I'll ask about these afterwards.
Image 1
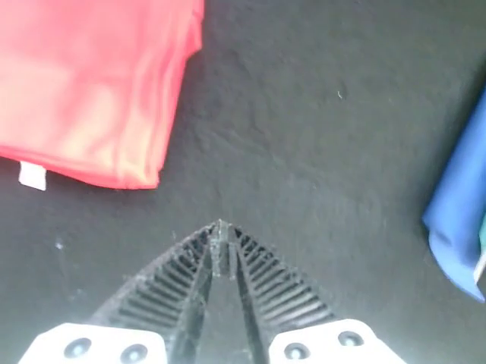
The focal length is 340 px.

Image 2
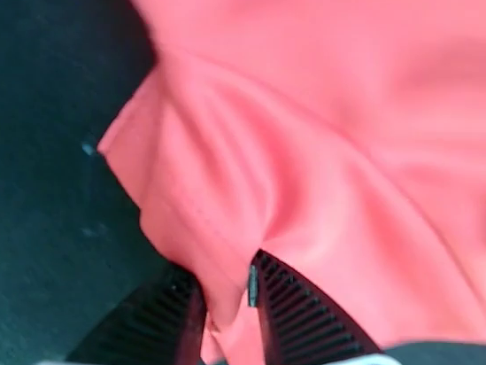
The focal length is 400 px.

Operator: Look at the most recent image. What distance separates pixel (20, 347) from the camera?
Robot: Around 18.9 cm.
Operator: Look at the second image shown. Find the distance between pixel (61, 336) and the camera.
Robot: Around 18.3 cm.
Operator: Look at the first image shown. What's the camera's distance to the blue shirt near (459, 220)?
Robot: Around 20.8 cm.
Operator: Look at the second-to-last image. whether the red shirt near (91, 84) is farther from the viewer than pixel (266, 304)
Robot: Yes.
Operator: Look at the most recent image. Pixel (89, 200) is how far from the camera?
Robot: Around 14.6 cm.
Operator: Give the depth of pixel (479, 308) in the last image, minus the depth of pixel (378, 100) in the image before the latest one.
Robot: -7.3 cm.
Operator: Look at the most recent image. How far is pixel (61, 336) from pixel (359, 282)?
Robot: Around 13.4 cm.
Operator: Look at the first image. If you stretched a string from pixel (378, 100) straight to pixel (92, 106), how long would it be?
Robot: Around 17.8 cm.
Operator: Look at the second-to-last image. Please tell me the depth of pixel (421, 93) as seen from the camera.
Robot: Around 22.4 cm.
